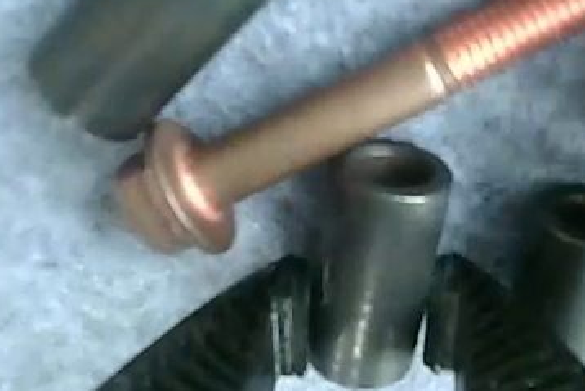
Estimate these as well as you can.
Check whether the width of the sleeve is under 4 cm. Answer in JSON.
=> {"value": true}
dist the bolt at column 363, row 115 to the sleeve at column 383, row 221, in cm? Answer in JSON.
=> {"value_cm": 1.4}
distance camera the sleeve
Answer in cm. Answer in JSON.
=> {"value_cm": 9.6}
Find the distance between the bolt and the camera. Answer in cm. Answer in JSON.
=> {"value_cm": 9.7}
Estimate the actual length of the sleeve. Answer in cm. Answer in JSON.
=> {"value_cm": 3.8}
